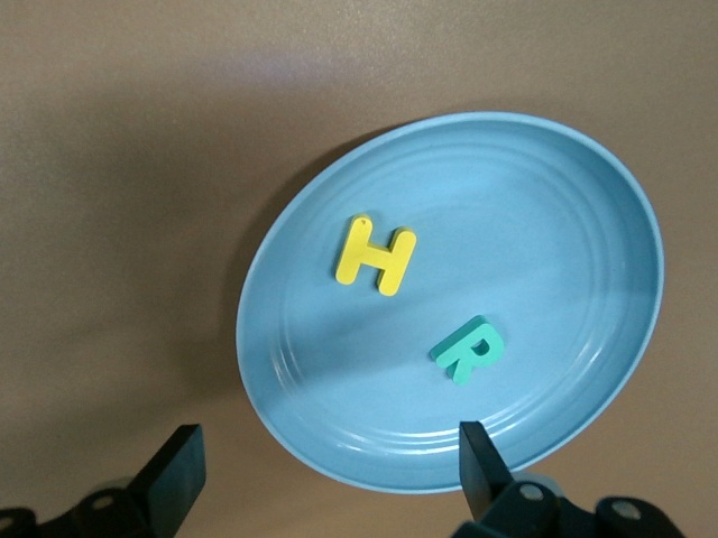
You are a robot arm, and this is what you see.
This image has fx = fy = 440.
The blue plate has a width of 19 cm.
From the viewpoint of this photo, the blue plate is 19 cm away.
